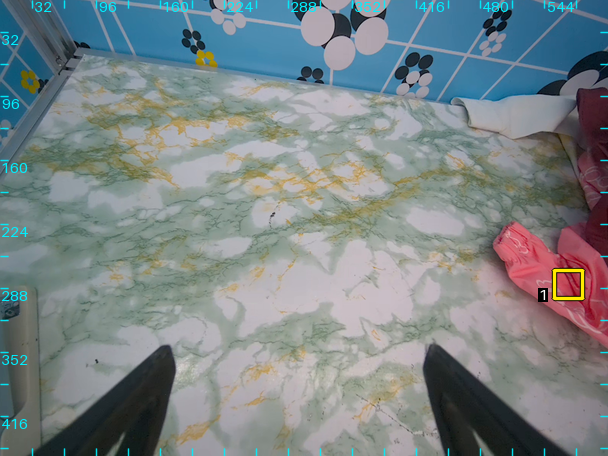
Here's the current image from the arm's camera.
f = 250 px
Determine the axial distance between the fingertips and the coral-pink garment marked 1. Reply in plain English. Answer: About 19.2 centimeters, forward only.
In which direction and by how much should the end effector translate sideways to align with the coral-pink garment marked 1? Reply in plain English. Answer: Maybe 35.9 centimeters to the right.
